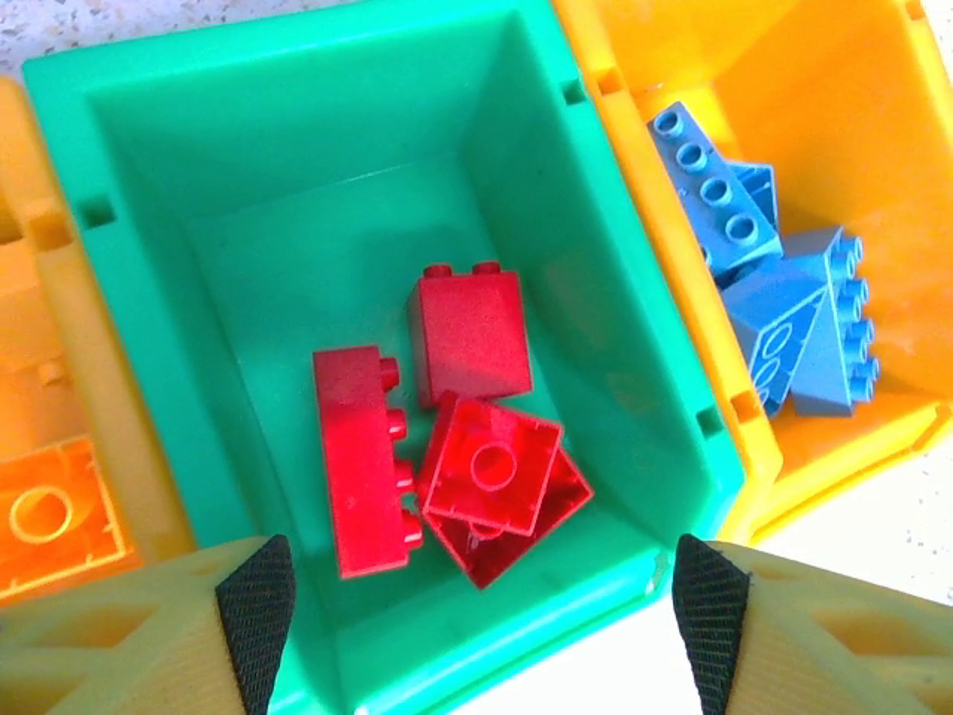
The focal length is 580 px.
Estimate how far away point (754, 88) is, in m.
0.229
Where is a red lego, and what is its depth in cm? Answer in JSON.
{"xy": [375, 532], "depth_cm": 16.2}
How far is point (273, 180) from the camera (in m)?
0.185
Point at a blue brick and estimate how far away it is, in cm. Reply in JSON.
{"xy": [836, 379], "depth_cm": 20.5}
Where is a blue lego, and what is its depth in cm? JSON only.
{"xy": [736, 234], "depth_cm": 18.6}
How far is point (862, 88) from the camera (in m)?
0.192
